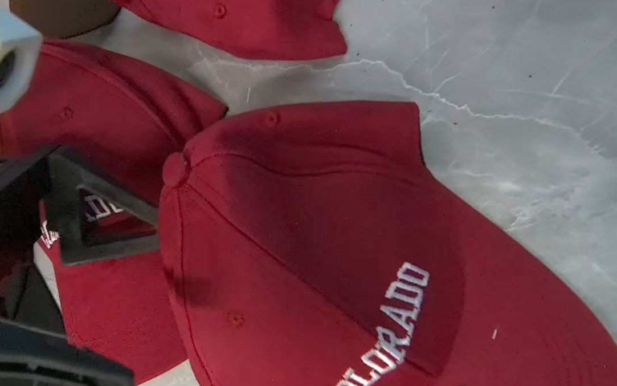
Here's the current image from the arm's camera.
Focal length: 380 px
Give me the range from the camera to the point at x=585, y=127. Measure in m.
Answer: 0.239 m.
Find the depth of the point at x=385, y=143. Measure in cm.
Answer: 23.3 cm.
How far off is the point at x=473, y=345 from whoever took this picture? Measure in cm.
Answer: 21.0 cm.
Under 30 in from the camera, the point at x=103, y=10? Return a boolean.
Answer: True
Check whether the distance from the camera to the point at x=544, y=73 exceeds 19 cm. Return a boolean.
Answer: True
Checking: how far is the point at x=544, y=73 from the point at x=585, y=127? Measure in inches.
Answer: 1.5 in.
